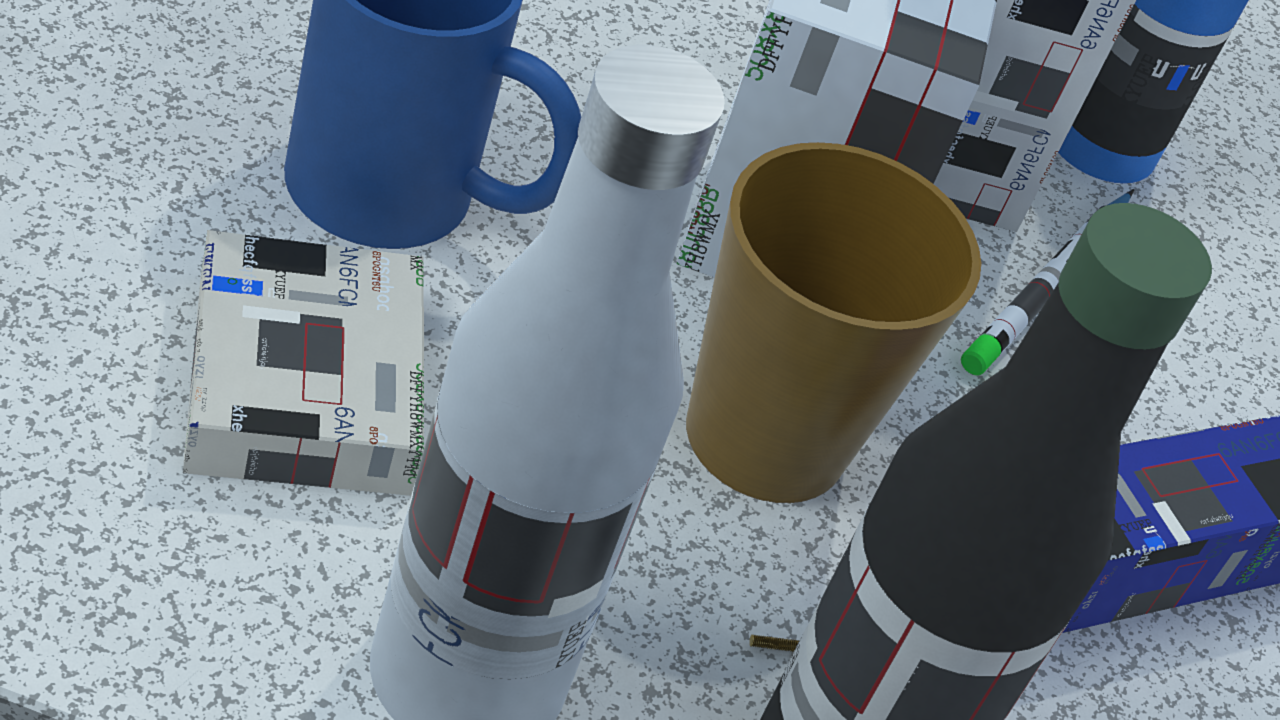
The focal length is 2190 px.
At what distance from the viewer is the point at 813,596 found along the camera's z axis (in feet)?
2.314

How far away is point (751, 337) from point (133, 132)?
24.6 centimetres

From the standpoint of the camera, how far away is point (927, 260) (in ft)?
2.320

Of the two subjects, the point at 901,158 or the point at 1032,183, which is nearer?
the point at 901,158

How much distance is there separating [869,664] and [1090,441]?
9.5cm

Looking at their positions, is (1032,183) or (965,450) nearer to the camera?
(965,450)

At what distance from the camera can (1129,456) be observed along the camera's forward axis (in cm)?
72.4

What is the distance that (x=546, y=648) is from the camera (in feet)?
1.968

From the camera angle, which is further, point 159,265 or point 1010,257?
point 1010,257

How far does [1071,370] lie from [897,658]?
103 millimetres

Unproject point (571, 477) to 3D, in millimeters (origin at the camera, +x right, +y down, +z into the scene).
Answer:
(-17, 29, 543)

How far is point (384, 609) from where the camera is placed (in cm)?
62.7

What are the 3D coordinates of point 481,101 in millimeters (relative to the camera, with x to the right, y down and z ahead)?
(-53, -86, 731)

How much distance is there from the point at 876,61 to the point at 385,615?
0.799ft

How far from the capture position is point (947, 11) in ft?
2.403

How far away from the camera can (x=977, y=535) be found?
0.534 m

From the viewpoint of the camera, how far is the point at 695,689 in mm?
669

